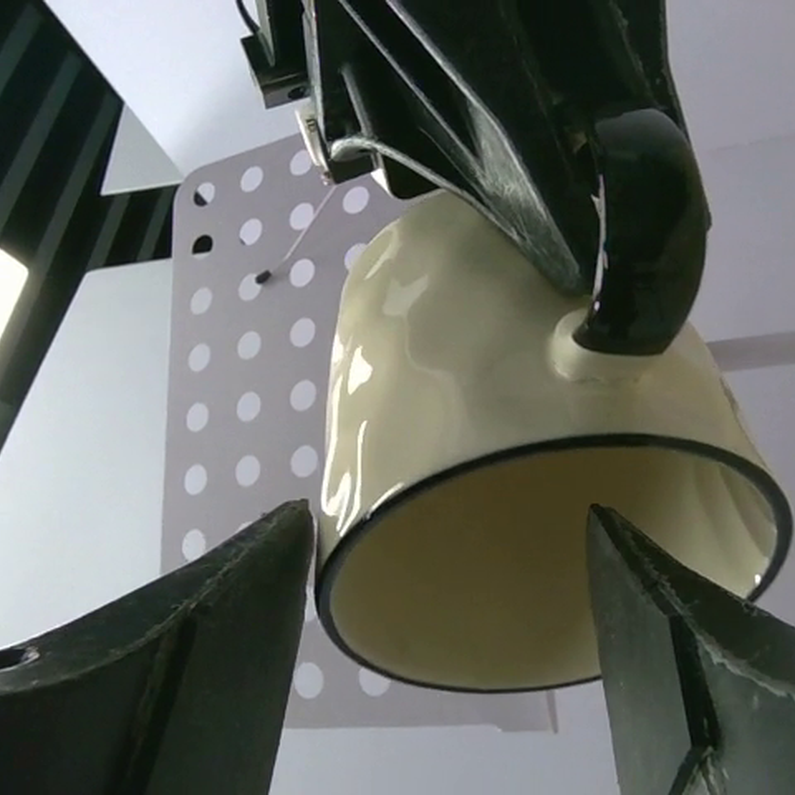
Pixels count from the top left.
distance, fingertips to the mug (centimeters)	4.6
